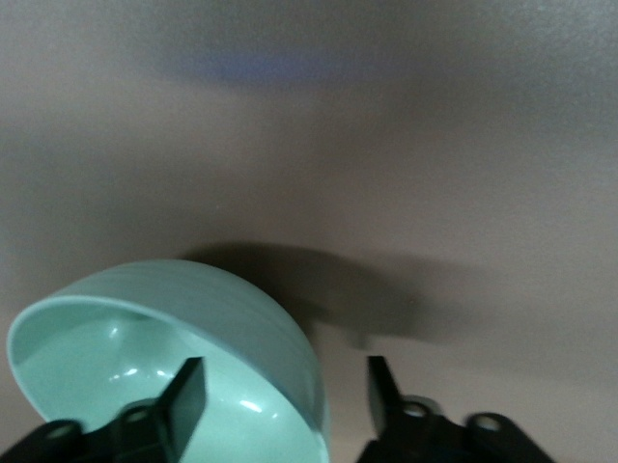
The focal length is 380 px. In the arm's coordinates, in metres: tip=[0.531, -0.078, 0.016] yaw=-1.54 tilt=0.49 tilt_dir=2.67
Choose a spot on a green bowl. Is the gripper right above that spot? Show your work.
Green bowl: at (98, 347)
Spot straight below the gripper: (300, 333)
Offset right in the picture ≈ -0.095 m
Offset up in the picture ≈ -0.006 m
Picture right, in the arm's axes = (cos(yaw), sin(yaw)) = (cos(-1.54), sin(-1.54)) = (0.031, -1.000)
Picture up, in the arm's axes = (-sin(yaw), cos(yaw)) = (1.000, 0.031)
Move = offset right × picture right + offset up × picture up = -0.095 × (0.031, -1.000) + (-0.006) × (1.000, 0.031) = (-0.009, 0.095) m
Target = tip + move = (0.531, -0.078) + (-0.009, 0.095) = (0.522, 0.017) m
Distance to move = √((-0.009)² + 0.095²) = 0.095 m
Lined up (within 0.02 m)? 0.095 ≥ 0.02, so no
